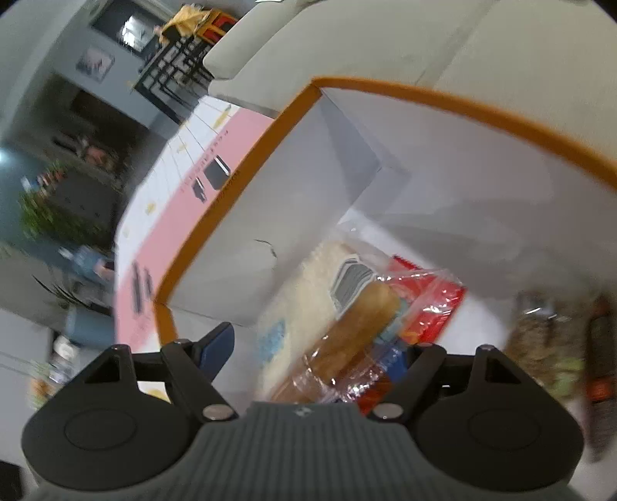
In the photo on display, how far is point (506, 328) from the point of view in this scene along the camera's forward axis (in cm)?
15.3

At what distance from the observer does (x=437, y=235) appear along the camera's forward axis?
0.208 meters

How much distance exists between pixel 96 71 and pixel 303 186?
5.153 metres

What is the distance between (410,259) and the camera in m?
0.217

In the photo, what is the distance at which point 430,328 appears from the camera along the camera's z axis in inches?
7.23

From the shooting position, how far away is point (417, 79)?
280 millimetres

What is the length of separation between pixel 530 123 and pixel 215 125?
68.2cm

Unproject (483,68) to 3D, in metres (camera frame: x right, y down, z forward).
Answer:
(0.198, -0.211, 0.220)

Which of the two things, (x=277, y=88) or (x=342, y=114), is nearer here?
(x=342, y=114)

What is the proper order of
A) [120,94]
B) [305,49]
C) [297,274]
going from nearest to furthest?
1. [297,274]
2. [305,49]
3. [120,94]

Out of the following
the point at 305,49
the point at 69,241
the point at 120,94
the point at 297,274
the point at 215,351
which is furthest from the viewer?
the point at 120,94

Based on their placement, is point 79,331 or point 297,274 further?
point 79,331

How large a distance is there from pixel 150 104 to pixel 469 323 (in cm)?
507.0

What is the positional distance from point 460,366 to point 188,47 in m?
3.539

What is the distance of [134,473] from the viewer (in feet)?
0.114

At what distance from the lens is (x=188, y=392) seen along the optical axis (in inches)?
2.43

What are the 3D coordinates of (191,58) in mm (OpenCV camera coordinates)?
(-1319, -2367, 2618)

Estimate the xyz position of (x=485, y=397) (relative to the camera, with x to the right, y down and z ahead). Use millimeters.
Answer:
(45, 34, 56)

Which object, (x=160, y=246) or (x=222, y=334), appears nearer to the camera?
(x=222, y=334)

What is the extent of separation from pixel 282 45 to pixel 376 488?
80.8 centimetres

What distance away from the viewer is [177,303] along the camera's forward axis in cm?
22.2

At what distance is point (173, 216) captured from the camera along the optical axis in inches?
21.96

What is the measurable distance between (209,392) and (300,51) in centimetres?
64.6
